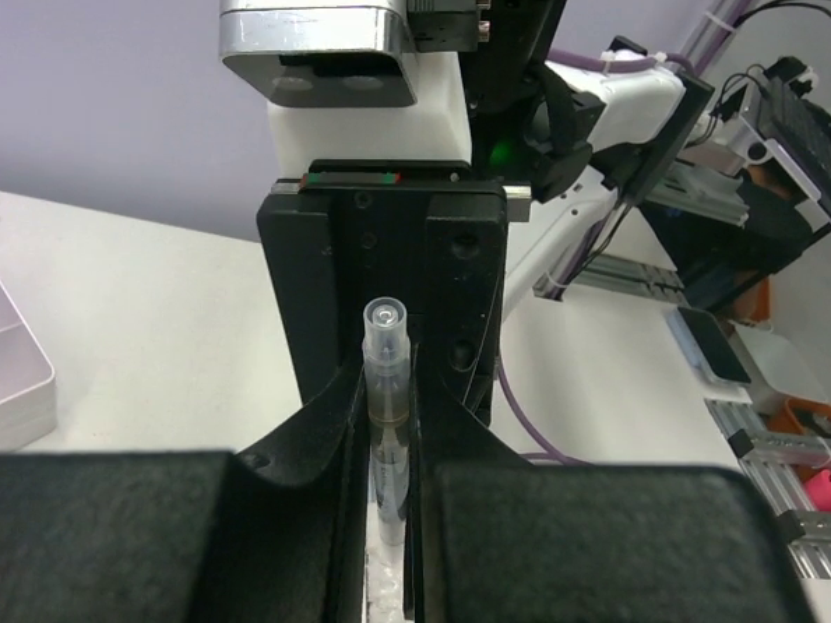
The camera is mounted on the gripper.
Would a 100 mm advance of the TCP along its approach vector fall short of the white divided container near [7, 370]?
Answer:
Yes
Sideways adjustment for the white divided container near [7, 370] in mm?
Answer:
Left: 323 mm
